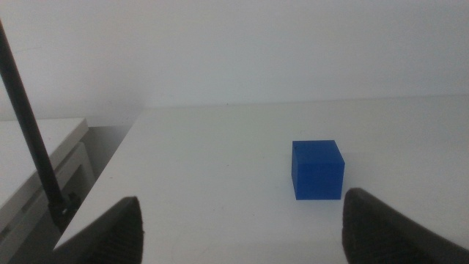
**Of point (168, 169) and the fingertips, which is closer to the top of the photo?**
point (168, 169)

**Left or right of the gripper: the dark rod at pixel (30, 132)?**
left

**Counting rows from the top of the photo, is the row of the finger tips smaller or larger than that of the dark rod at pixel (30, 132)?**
larger

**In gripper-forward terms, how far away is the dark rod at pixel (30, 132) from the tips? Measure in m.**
approximately 0.292 meters

